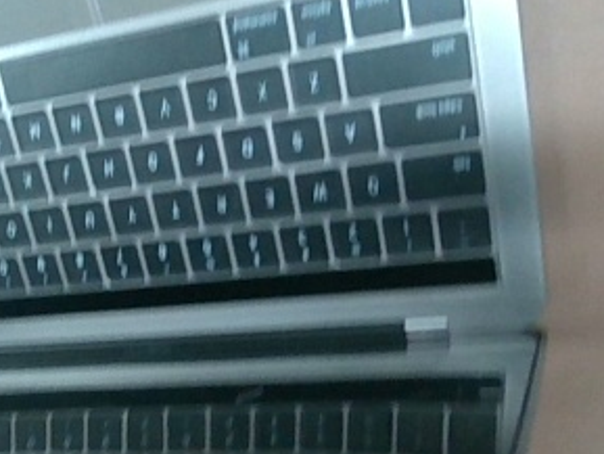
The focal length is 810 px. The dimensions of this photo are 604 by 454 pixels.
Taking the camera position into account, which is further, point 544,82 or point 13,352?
point 13,352

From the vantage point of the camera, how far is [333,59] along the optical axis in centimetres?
27.1

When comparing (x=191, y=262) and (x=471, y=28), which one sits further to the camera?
(x=191, y=262)

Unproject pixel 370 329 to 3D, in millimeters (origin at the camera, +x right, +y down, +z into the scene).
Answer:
(25, 38, 295)

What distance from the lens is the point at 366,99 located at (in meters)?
0.273

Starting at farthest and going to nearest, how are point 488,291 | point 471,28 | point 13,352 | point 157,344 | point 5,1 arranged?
point 13,352, point 157,344, point 5,1, point 488,291, point 471,28

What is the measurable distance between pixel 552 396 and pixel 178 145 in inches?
6.40

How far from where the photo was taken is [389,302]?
0.950 feet

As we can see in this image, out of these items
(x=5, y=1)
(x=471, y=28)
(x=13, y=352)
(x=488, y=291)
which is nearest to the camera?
(x=471, y=28)

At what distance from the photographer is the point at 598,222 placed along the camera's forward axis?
10.57 inches

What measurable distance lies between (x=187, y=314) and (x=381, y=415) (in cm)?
11.2

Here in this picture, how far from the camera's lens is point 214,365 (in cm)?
30.3

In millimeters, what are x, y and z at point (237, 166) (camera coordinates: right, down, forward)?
(-23, -21, 292)

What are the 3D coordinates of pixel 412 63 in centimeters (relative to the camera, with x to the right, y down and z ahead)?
(3.5, -5.2, 26.4)

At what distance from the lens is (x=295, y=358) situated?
29.7 centimetres

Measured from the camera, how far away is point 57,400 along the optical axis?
0.280 m

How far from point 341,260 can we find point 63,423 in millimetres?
110

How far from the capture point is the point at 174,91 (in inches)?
11.44

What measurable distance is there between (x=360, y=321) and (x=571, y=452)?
0.091 metres

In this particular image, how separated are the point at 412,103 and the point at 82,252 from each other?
14.4 cm

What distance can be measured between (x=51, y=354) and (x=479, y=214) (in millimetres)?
188

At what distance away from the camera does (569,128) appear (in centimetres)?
26.3

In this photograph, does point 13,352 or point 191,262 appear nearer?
point 191,262
